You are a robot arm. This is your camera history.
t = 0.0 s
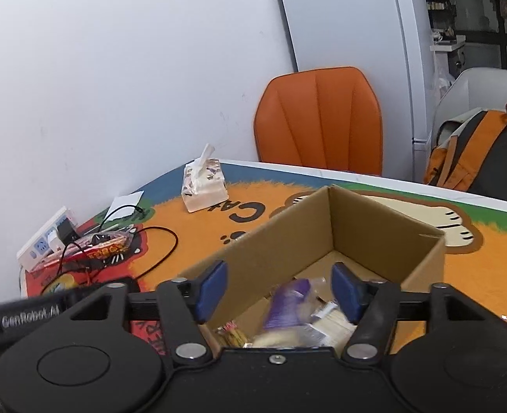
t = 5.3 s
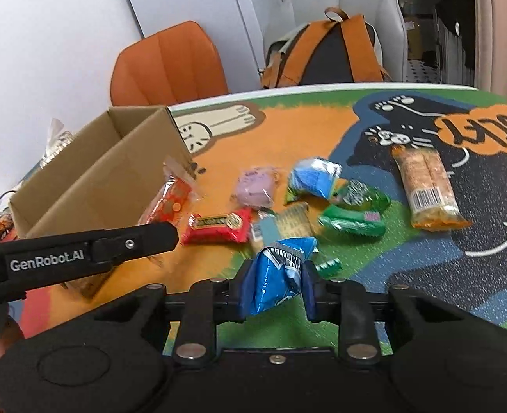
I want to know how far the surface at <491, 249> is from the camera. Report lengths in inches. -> ~6.7 inches.
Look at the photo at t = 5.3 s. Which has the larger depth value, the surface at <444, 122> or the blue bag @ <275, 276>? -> The surface at <444, 122>.
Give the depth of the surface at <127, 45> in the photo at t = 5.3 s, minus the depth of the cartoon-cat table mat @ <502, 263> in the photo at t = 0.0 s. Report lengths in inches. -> 31.3 inches.
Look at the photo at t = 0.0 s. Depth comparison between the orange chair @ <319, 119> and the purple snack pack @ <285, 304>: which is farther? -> The orange chair.
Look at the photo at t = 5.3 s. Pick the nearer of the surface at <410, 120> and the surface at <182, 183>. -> The surface at <182, 183>.
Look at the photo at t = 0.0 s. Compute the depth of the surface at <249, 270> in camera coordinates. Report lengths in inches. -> ~12.1 inches.
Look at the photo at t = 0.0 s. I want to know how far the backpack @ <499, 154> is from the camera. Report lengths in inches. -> ~20.3 inches.
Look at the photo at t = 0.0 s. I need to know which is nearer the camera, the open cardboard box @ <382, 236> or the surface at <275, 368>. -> The surface at <275, 368>.
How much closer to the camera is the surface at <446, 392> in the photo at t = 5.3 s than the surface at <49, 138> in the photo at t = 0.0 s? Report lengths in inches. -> 22.4 inches.
